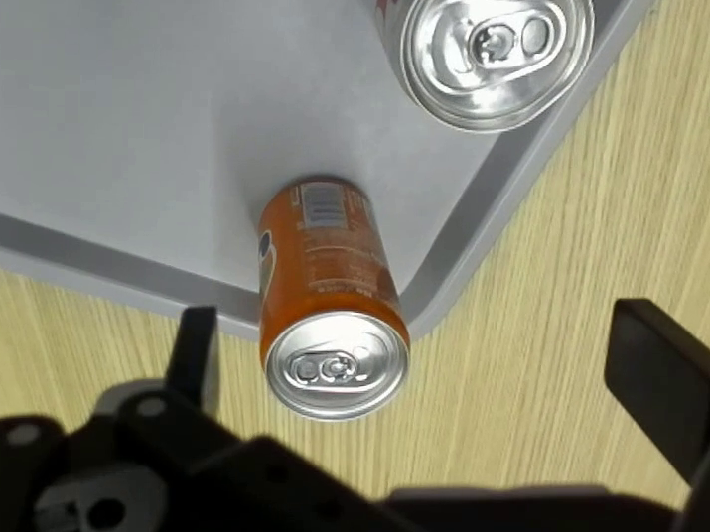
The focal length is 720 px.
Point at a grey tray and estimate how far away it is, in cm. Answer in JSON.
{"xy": [82, 99], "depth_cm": 31.9}
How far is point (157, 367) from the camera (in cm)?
40.8
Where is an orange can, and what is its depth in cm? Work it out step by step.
Location: (331, 258)
Opposite edges: (261, 299), (398, 297)
Apparent span = sqrt((398 - 261)**2 + (299 - 297)**2) = 137 px
True span ~ 5.3 cm
Distance = focal length * true span / apparent span = 720 * 5.3 / 137 = 27.9 cm
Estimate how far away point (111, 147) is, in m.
0.332
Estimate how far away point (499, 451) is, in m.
0.452
